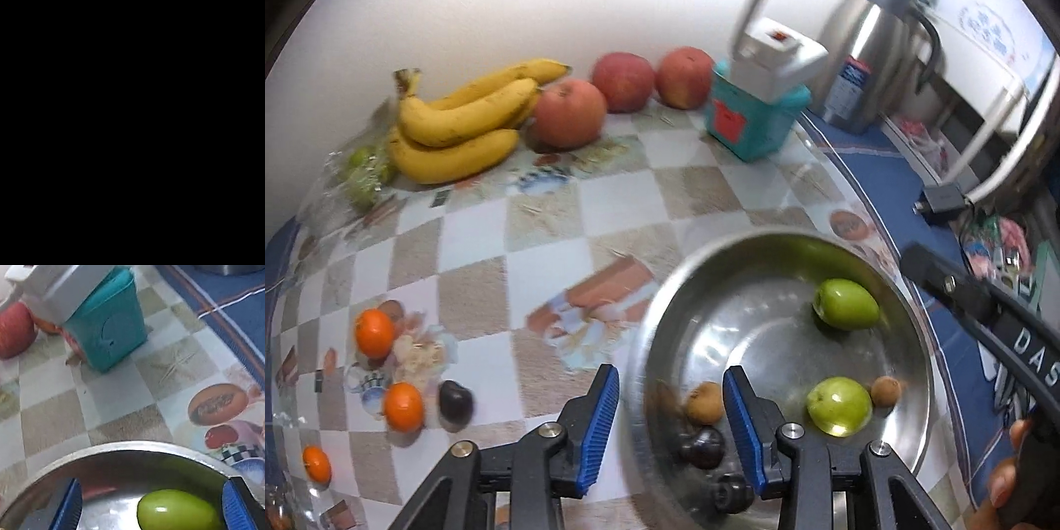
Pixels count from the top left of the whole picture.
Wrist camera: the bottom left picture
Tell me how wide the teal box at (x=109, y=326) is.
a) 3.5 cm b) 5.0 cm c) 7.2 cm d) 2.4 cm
c) 7.2 cm
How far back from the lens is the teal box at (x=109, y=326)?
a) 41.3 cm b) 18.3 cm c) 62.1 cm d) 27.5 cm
d) 27.5 cm
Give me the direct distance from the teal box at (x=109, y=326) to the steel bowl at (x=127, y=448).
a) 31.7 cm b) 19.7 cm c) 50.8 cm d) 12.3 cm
d) 12.3 cm
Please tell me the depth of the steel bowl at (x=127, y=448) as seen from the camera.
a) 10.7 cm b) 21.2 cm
b) 21.2 cm
